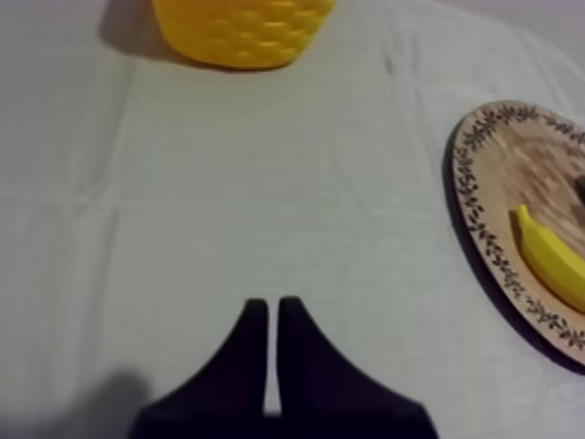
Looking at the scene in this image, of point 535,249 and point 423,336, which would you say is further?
point 535,249

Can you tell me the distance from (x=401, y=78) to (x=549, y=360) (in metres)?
0.320

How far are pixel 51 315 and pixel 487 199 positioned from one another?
366 mm

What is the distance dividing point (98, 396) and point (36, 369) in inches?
1.75

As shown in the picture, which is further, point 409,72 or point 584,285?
point 409,72

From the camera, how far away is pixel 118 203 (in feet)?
1.031

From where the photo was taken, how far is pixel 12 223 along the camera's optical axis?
0.935ft

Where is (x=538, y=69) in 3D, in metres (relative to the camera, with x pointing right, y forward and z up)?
(0.366, 0.567, 0.219)

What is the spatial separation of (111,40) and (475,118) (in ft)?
1.270

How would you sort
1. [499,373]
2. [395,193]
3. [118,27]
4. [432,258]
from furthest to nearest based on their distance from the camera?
[118,27], [395,193], [432,258], [499,373]

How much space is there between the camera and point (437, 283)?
335 mm

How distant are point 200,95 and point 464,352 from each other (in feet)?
1.008

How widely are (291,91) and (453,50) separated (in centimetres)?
25.6

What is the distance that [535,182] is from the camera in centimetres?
42.4

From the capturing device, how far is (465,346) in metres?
0.310

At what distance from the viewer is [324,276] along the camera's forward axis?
318mm

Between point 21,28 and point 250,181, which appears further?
point 21,28

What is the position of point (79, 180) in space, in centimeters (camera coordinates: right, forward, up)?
(-16.2, 31.7, 3.0)

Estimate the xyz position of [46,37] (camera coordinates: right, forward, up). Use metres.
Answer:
(-0.257, 0.397, 0.194)

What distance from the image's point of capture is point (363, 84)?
44.4cm

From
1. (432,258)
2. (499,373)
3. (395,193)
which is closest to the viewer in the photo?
(499,373)

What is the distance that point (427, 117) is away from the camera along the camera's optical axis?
0.439m

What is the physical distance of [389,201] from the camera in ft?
1.207
